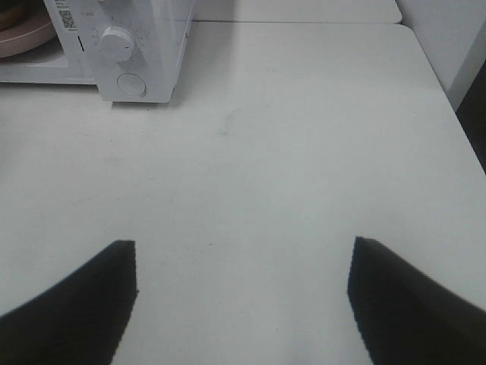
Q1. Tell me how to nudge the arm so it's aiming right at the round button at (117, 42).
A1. Left: 0.135 m, up: 0.051 m.

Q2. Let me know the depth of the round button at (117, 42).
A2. 0.432 m.

